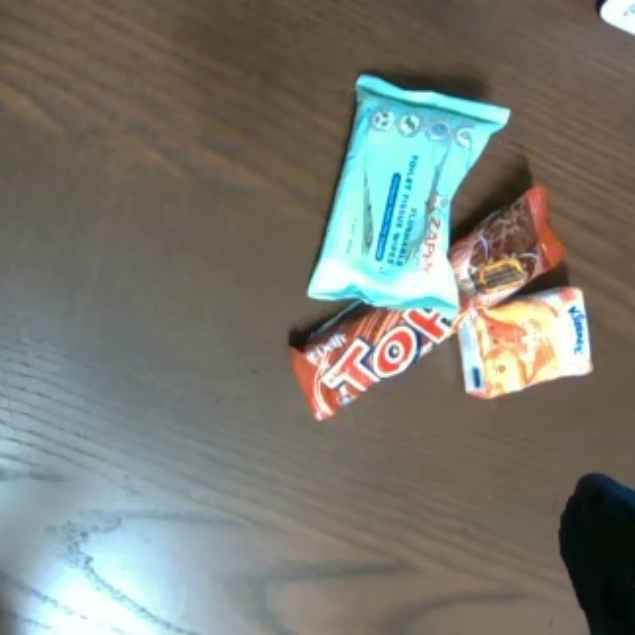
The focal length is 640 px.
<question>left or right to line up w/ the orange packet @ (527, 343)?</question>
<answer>right</answer>
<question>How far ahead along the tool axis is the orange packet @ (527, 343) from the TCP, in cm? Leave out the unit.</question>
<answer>24.8</answer>
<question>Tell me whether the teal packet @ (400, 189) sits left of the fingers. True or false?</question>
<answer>False.</answer>
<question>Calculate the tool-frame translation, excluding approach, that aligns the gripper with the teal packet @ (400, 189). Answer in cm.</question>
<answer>7.9 right; 3.6 down</answer>
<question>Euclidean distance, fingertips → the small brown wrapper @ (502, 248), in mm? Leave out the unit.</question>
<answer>310</answer>
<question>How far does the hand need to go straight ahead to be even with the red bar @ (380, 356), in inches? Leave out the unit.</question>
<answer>9.3</answer>
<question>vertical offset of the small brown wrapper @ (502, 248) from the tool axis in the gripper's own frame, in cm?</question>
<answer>7.1 down</answer>
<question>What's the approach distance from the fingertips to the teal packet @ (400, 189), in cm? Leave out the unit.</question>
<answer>26.5</answer>
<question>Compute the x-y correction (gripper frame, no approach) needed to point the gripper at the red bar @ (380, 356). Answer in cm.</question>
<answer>7.1 right; 12.5 down</answer>
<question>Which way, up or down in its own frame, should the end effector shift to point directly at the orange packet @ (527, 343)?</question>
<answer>down</answer>
